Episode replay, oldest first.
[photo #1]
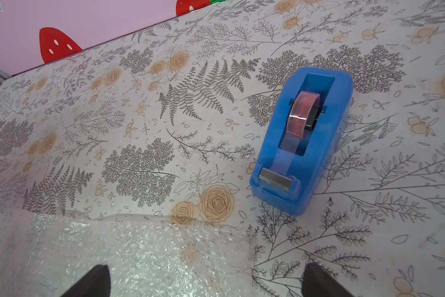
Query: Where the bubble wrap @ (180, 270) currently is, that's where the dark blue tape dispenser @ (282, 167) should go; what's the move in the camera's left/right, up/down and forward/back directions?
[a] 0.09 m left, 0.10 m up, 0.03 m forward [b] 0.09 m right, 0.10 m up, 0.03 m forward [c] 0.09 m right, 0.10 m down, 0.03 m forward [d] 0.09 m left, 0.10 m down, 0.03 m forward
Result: [d] 0.09 m left, 0.10 m down, 0.03 m forward
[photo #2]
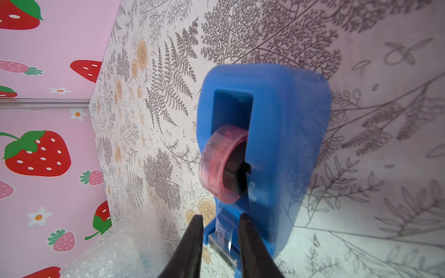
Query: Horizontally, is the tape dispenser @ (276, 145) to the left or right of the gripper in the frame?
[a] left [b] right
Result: [b] right
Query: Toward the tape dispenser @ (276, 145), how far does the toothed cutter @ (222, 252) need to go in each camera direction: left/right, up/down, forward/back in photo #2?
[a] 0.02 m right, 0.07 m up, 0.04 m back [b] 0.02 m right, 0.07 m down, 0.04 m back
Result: [a] 0.02 m right, 0.07 m up, 0.04 m back
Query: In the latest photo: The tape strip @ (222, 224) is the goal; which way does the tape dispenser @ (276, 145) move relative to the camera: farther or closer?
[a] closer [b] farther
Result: [b] farther
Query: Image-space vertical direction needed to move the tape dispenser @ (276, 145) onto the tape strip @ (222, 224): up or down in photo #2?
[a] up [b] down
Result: [b] down
